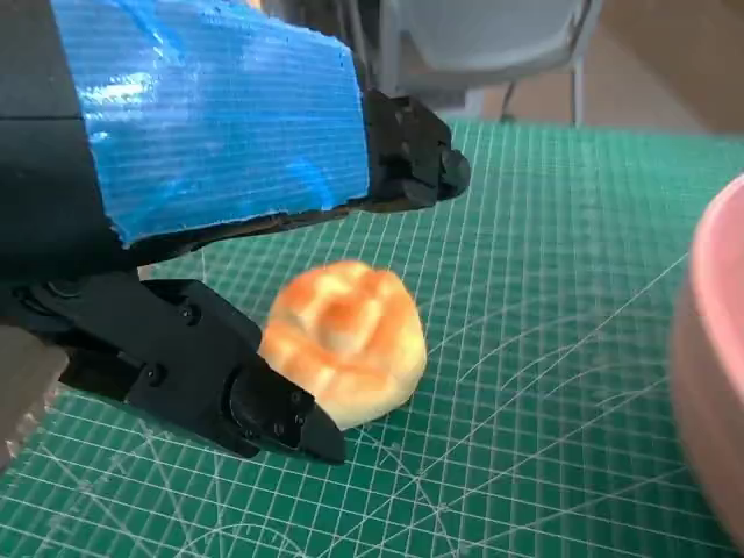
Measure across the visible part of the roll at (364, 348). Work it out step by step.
True size ~ 7.3 cm
Edge pixels: (290, 281), (413, 392)
Size in the image = sqrt((413 - 290)**2 + (392 - 281)**2) = 166 px
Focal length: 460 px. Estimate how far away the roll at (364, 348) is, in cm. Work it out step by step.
Distance from the camera = focal length * true size / size in the image = 460 * 7.3 / 166 = 20.2 cm
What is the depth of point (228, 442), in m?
0.09
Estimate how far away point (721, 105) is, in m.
1.47
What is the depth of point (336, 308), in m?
0.19
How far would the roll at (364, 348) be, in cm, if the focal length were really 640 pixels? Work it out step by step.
Distance from the camera = focal length * true size / size in the image = 640 * 7.3 / 166 = 28.1 cm
